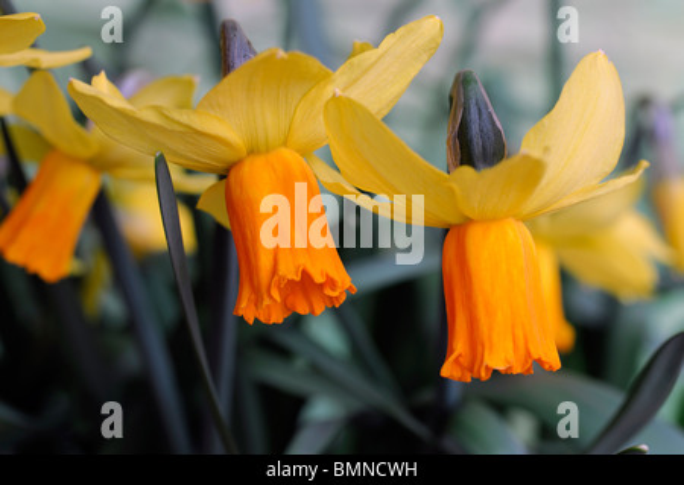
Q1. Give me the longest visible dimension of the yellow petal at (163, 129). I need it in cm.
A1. 3.0 cm

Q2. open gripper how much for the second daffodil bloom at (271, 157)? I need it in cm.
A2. 5.8 cm

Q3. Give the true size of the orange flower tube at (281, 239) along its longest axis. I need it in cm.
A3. 2.7 cm

